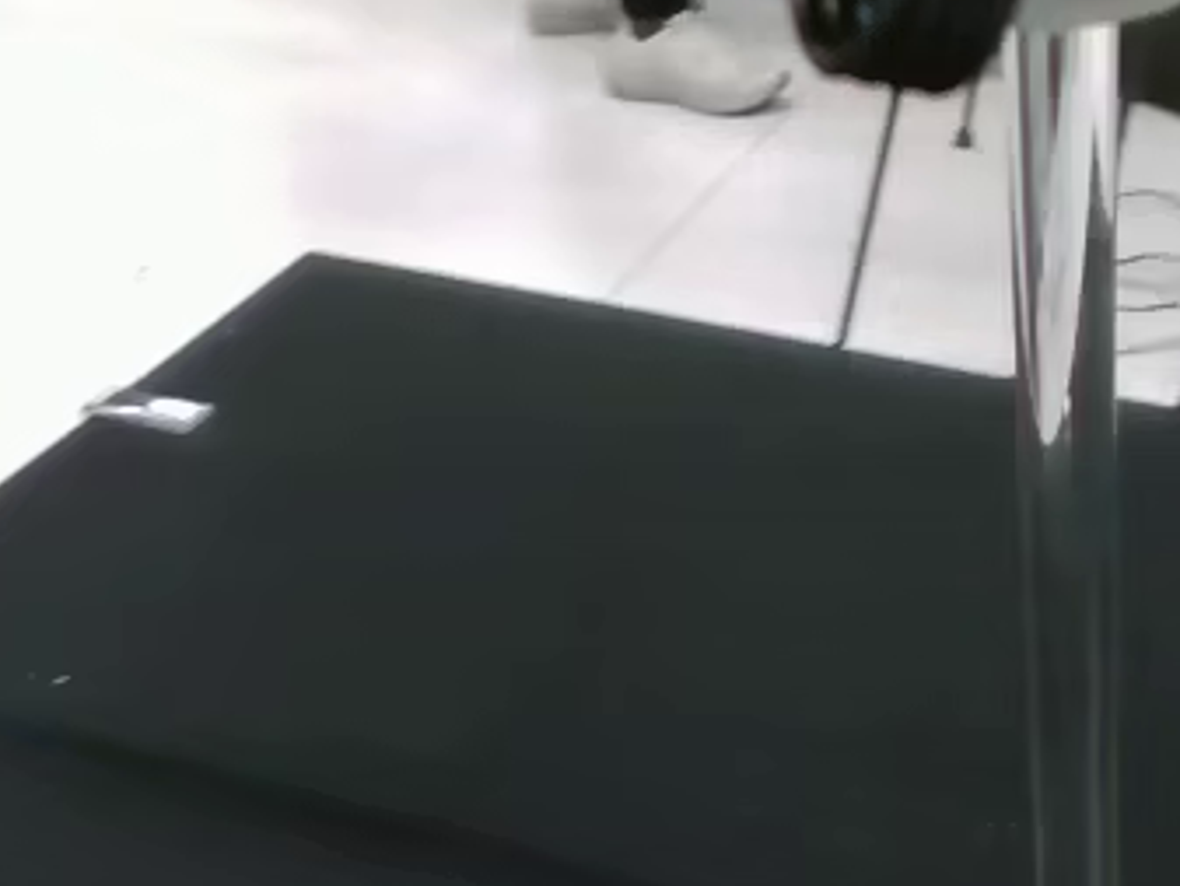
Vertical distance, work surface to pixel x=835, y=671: 0.0 centimetres
